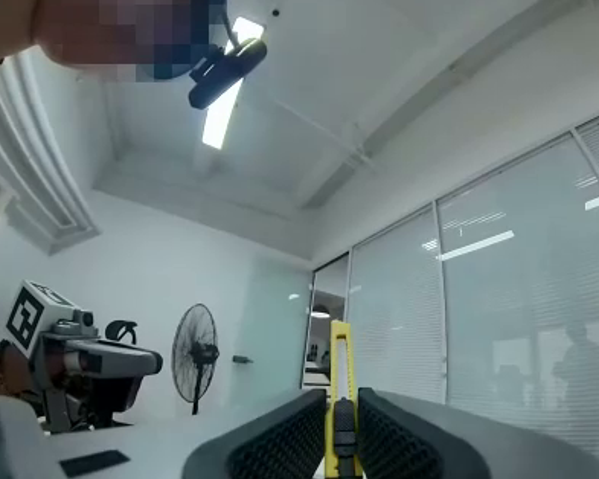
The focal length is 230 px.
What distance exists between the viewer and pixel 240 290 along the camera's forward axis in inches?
107.99

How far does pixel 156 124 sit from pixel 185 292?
203.0 centimetres

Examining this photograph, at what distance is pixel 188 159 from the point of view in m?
3.113

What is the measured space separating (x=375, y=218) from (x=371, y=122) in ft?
3.324

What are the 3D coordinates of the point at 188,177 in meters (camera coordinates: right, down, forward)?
(-1.515, -0.851, 3.096)

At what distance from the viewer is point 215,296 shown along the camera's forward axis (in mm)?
2603

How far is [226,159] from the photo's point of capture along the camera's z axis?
3.165 m

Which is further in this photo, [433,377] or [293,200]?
[293,200]

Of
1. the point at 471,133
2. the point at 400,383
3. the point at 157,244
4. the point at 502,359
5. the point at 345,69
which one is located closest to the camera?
the point at 502,359

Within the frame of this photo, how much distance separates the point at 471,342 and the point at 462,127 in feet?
5.711

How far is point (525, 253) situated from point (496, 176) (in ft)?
2.016

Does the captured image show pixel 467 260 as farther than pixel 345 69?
No

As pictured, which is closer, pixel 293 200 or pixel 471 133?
pixel 471 133

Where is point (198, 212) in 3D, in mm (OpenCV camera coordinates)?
(-1294, -357, 2969)

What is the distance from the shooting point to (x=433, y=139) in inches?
74.31

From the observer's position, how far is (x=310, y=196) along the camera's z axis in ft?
11.155

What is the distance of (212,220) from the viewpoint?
3013 millimetres

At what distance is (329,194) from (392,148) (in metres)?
1.290

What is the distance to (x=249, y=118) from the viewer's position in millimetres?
2548

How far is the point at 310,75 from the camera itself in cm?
202.5

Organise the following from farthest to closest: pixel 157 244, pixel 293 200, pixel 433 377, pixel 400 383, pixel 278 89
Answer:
1. pixel 293 200
2. pixel 157 244
3. pixel 278 89
4. pixel 400 383
5. pixel 433 377

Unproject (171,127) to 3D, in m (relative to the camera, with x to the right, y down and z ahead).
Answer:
(-1.577, -1.374, 2.655)

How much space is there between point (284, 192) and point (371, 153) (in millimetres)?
1462
